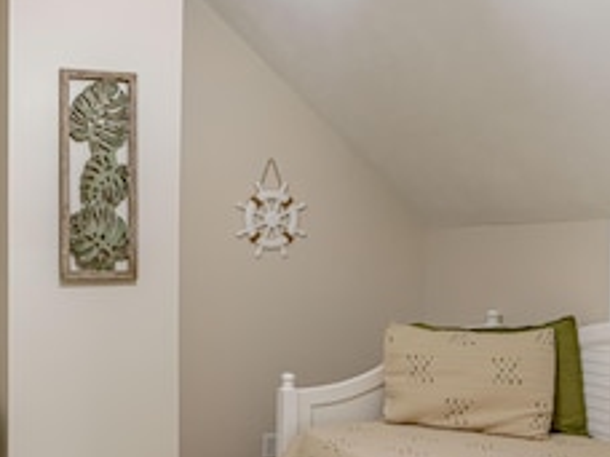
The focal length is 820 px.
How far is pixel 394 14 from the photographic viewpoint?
3032 mm

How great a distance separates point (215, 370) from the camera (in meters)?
3.75

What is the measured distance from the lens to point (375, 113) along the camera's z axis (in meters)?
3.67

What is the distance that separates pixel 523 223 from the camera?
3712 mm

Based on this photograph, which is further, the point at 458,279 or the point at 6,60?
the point at 458,279

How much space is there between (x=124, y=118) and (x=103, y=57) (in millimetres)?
244

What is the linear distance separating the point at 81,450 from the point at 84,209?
893mm

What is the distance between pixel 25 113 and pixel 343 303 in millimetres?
1846

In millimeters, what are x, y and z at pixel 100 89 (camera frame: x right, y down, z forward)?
(-772, -522, 2997)

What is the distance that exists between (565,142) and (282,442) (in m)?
1.52

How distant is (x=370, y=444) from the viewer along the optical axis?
296 cm

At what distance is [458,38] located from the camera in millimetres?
2946

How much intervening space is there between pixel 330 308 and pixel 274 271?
35cm

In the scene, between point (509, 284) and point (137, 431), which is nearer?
point (137, 431)

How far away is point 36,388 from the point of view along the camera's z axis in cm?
289

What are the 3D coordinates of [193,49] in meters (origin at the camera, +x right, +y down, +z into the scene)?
(-0.52, -0.82, 3.71)

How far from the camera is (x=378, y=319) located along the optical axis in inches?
164

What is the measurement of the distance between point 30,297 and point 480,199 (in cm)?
199

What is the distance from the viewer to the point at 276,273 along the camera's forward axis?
12.8 ft

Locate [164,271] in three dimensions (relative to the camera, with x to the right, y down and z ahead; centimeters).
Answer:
(-55, 16, 312)

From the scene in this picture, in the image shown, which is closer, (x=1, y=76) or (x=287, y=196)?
(x=1, y=76)
